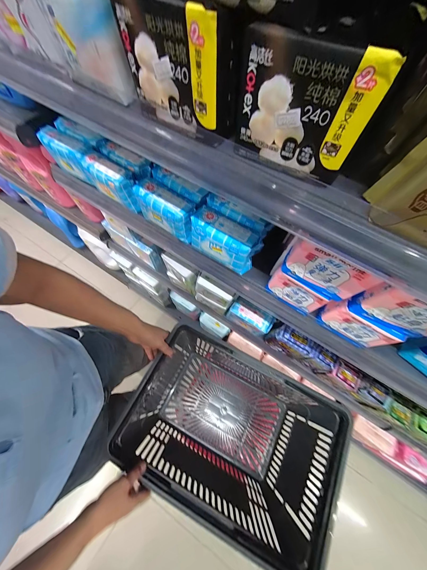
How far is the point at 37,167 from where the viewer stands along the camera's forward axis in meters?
0.675

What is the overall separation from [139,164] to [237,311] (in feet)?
1.481

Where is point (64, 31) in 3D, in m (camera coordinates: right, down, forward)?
(-0.156, -0.264, 0.208)

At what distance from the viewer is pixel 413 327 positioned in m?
0.273

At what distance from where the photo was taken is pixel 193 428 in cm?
63.0

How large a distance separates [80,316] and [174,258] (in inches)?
11.60

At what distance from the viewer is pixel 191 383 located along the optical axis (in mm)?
676

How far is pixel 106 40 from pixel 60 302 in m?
0.334

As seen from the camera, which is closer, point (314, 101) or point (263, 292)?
point (314, 101)

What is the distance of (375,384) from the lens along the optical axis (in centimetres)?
54.2

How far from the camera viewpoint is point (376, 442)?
722 millimetres

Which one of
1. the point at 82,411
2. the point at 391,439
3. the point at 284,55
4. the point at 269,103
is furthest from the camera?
the point at 391,439

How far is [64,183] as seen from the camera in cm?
53.0

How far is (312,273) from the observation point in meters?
0.292

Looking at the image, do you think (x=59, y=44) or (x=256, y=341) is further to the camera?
(x=256, y=341)

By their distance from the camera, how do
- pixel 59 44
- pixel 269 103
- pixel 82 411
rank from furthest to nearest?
pixel 82 411
pixel 59 44
pixel 269 103

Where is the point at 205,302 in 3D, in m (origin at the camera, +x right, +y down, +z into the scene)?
(-0.028, 0.060, 0.687)

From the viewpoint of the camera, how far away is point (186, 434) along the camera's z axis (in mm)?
613

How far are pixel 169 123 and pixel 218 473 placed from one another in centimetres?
73.5

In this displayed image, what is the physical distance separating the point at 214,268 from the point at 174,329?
196 millimetres

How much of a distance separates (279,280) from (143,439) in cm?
50.1

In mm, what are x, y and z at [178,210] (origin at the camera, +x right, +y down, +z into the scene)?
(-64, -139, 370)

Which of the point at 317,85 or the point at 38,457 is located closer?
the point at 317,85
